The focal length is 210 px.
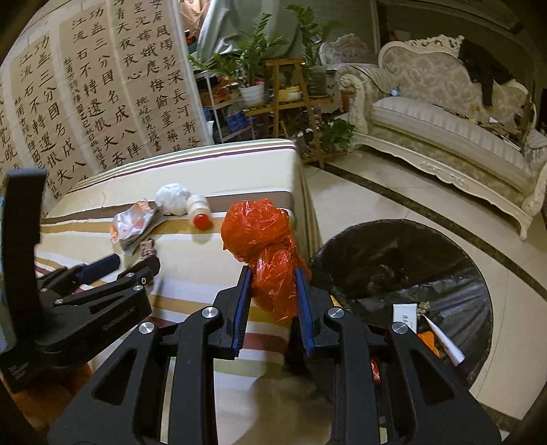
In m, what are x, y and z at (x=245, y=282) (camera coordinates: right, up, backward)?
(-0.015, -0.031, -0.104)

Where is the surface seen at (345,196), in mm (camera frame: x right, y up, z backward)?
(417, 147, -1191)

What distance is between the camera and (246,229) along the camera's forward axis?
0.394 feet

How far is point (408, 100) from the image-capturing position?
1.113 m

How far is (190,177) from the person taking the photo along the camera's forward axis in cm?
30.9

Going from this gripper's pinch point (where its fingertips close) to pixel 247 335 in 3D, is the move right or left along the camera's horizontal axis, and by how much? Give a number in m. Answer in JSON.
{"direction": "left", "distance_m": 0.020}

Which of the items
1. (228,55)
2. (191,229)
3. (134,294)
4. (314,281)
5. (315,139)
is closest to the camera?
(134,294)

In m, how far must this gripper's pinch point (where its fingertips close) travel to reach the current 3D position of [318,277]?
0.140

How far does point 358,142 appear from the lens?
4.769 ft

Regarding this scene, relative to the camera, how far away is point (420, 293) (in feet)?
0.783

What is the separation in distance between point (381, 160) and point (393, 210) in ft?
1.865

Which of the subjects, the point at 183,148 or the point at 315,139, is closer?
the point at 183,148

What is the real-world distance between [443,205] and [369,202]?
52.8 centimetres

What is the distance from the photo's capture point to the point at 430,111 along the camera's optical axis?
943 millimetres

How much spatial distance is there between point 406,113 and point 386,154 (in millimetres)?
471

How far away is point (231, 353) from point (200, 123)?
1179 millimetres

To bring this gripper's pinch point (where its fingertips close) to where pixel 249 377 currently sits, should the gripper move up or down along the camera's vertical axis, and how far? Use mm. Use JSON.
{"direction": "down", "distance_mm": 63}

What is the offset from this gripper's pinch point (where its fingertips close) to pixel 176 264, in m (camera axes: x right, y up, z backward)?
(-0.096, -0.005, -0.057)

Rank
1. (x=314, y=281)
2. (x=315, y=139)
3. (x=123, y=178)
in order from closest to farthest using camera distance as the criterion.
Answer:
(x=314, y=281) < (x=123, y=178) < (x=315, y=139)

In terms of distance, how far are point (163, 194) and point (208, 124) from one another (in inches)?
39.16

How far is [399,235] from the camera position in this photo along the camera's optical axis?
0.285 metres

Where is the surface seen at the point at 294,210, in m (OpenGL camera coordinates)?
(0.021, 0.012, -0.230)

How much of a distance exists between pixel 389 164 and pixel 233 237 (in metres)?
1.595

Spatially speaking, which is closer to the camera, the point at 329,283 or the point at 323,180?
the point at 329,283

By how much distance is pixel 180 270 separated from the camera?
17.9 centimetres

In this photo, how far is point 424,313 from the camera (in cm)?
21.5

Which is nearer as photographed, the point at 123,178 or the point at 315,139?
the point at 123,178
